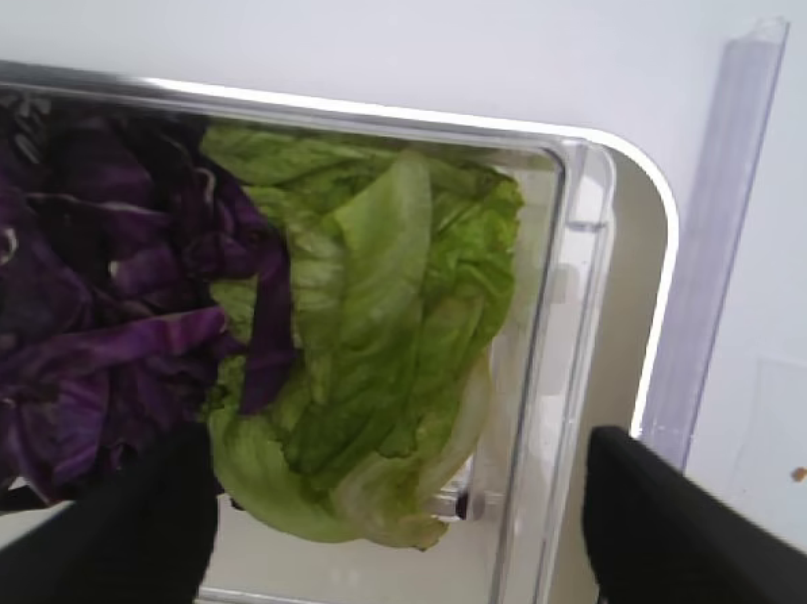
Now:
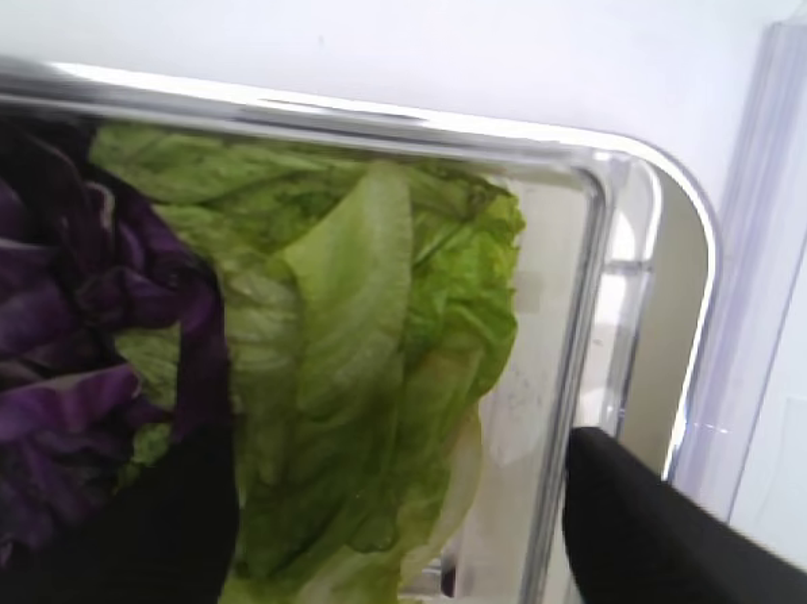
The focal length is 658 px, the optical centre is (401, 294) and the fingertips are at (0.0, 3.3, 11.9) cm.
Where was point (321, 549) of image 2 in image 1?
[355, 450]
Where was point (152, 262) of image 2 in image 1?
[239, 230]
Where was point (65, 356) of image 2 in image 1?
[172, 299]
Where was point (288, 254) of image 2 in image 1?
[337, 214]
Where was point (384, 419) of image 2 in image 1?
[407, 350]
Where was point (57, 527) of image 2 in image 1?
[156, 435]
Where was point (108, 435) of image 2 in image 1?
[200, 364]
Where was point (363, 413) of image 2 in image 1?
[390, 344]
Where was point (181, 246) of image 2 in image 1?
[261, 218]
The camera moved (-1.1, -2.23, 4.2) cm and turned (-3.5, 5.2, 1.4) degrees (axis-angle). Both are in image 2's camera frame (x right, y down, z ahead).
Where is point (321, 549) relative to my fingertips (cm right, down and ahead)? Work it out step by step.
Same point in image 1: (355, 450)
Lens distortion: small
Corrected for the turn = (355, 450) rotated by (3.5, -5.2, -1.4) degrees = (299, 411)
Shift in y = 411 − 549 = -138 px
Pixels from centre = 411 − 294 = 117 px
Depth = (focal length × move down − pixels from centre × move ahead) ÷ shift = (658 × (-2.23) − 117 × 4.2) ÷ (-138) = (-1467.34 − 491.4) ÷ (-138) = -1958.74 ÷ (-138) = 14.2 cm
Right of the camera = (x − centre x) × depth ÷ focal length = (321 − 401) × 14.2 ÷ 658 = -1.7 cm
Down from the camera = (y − centre y) × depth ÷ focal length = (549 − 294) × 14.2 ÷ 658 = 5.5 cm
Offset = (right, down, depth) − fingertips = (-1.7, 5.5, 14.2) − (0.0, 3.3, 11.9) = (-1.7, 2.2, 2.3) cm
Between the fingers? no
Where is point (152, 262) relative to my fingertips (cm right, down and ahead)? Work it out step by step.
Same point in image 1: (239, 230)
Lens distortion: small
Corrected for the turn = (239, 230) rotated by (3.5, -5.2, -1.4) degrees = (170, 192)
Shift in y = 192 − 262 = -70 px
Pixels from centre = 192 − 294 = -102 px
Depth = (focal length × move down − pixels from centre × move ahead) ÷ shift = (658 × (-2.23) − (-102) × 4.2) ÷ (-70) = (-1467.34 − (-428.4)) ÷ (-70) = -1038.94 ÷ (-70) = 14.8 cm
Right of the camera = (x − centre x) × depth ÷ focal length = (152 − 401) × 14.8 ÷ 658 = -5.6 cm
Down from the camera = (y − centre y) × depth ÷ focal length = (262 − 294) × 14.8 ÷ 658 = -0.7 cm
Offset = (right, down, depth) − fingertips = (-5.6, -0.7, 14.8) − (0.0, 3.3, 11.9) = (-5.6, -4.0, 2.9) cm
Between the fingers? no
